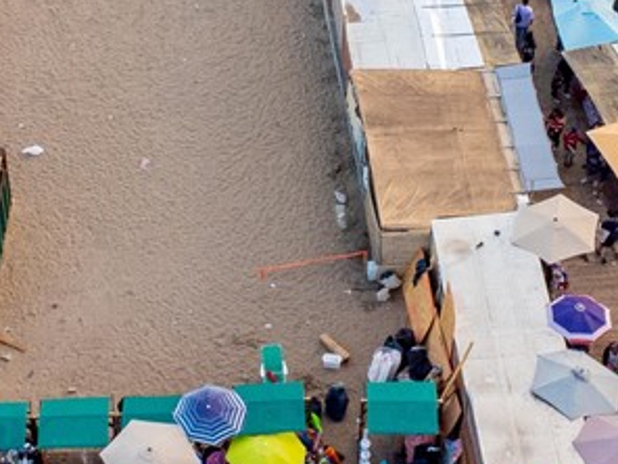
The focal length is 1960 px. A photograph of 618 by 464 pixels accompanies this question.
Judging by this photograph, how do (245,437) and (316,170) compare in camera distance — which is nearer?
(245,437)

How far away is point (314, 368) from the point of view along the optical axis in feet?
135

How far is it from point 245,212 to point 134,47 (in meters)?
6.66

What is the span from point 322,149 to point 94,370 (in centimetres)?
843

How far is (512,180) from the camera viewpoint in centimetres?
4281

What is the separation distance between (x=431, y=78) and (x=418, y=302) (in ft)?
20.2

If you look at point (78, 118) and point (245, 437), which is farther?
point (78, 118)

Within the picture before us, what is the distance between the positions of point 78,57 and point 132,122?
2824 mm

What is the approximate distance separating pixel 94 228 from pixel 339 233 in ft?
18.1

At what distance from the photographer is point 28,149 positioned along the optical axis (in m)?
46.0

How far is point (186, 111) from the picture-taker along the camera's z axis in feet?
155

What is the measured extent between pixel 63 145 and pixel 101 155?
0.97 m

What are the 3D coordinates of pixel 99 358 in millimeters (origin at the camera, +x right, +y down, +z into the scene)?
(-4422, 2660, 41384)

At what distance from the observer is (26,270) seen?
4325 cm

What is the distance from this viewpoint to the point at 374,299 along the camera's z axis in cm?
4248

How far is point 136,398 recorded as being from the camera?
38.9 m

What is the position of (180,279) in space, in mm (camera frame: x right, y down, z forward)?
(-2819, 1030, 43054)

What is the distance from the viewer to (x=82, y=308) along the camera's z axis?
42.4m

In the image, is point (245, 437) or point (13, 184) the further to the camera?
point (13, 184)

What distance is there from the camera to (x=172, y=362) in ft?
135

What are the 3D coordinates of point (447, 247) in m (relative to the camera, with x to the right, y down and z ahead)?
(2.93, 0.33, 41.32)
